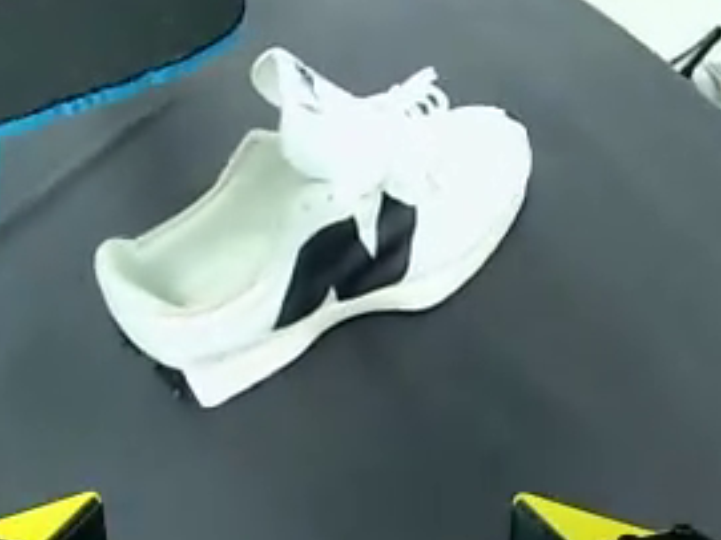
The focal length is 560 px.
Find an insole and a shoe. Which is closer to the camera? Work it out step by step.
Insole: at (62, 38), depth ≈ 14.4 cm
Shoe: at (357, 211), depth ≈ 30.5 cm
Comparison: 14.4 < 30.5
Closer: insole
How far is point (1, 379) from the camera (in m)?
0.403
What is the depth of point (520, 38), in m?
0.470
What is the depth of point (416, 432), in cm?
31.6
